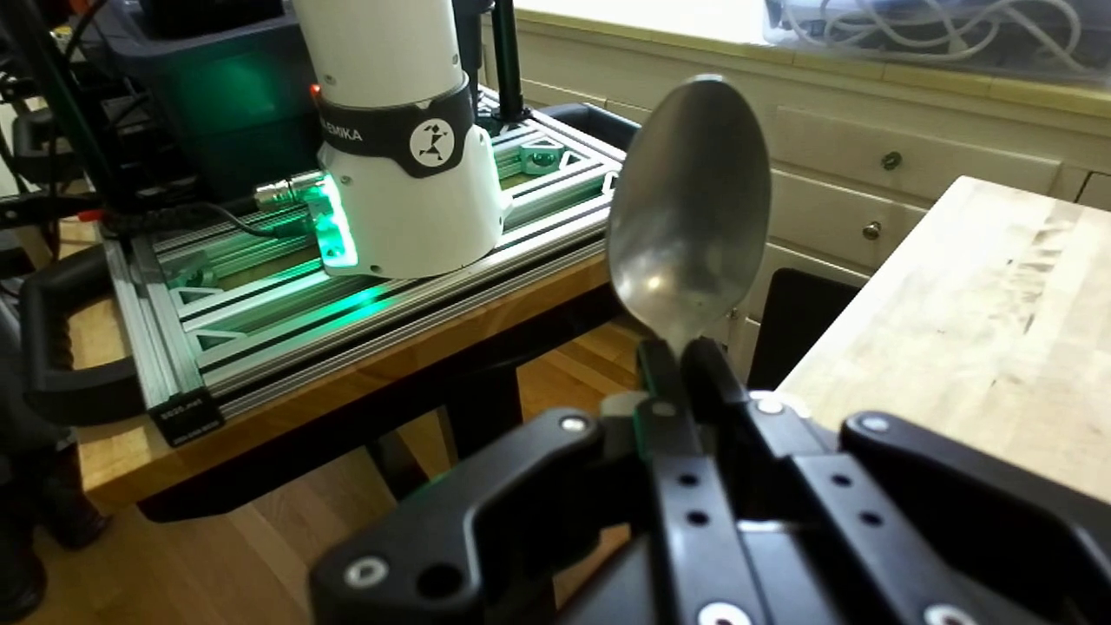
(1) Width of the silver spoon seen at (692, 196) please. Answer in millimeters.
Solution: It measures about 41 mm.
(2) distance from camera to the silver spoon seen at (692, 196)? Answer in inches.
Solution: 6.5 in from the camera.
